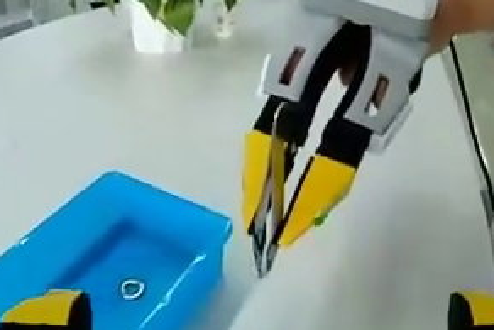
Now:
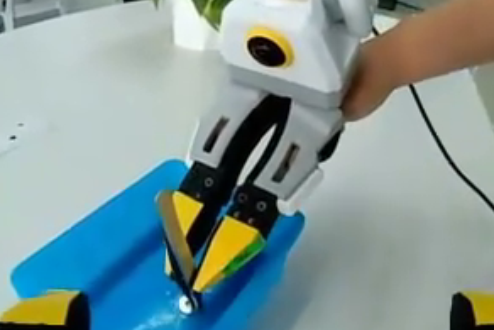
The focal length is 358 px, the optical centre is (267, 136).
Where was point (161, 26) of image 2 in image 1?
[123, 31]
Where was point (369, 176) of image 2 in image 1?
hidden
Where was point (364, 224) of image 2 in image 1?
hidden
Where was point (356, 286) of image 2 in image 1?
[298, 286]
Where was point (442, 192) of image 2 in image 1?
[399, 182]
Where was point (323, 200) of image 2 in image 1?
hidden
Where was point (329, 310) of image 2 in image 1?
[268, 312]
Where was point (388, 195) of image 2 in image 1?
hidden
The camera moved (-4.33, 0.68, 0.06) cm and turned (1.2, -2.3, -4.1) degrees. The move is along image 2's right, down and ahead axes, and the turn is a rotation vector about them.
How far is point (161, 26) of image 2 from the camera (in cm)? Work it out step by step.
In image 1: (123, 31)
Lens distortion: too large to triangulate
Depth ≈ 89.7 cm
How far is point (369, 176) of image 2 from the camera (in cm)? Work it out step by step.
In image 1: hidden, so can't triangulate
Depth ≈ 39.4 cm
